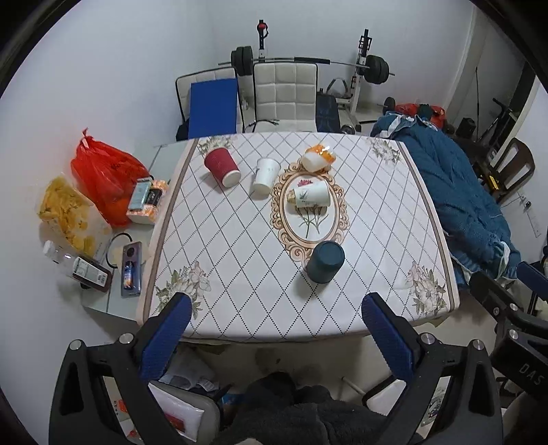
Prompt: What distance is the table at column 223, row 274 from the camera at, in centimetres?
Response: Close to 48.7 cm.

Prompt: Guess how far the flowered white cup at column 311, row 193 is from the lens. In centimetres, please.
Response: Around 52.2 cm.

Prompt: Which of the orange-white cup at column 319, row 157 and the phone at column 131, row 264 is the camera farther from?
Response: The orange-white cup sits farther back.

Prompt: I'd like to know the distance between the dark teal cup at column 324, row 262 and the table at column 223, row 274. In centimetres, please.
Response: They're about 24.4 cm apart.

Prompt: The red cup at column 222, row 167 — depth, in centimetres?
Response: Approximately 56.8 cm.

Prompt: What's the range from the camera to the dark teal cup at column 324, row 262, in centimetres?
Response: Roughly 38.8 cm.

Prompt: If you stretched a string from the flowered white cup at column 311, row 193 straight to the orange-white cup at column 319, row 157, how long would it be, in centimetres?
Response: I get 14.0 cm.

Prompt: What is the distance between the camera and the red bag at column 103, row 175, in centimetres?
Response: The depth is 45.9 cm.

